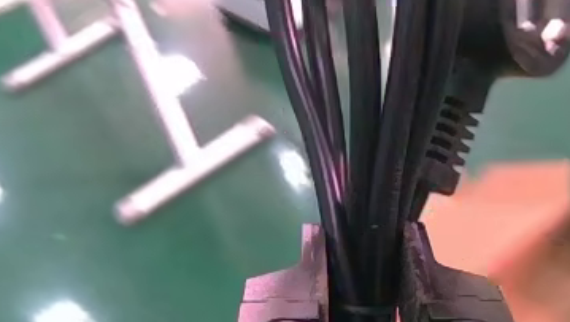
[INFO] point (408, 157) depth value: 14.4 centimeters
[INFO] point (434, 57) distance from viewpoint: 13.6 centimeters
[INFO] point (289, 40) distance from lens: 15.0 centimeters
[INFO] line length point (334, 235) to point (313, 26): 4.4 centimeters
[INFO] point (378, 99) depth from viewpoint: 14.4 centimeters
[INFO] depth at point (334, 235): 14.8 centimeters
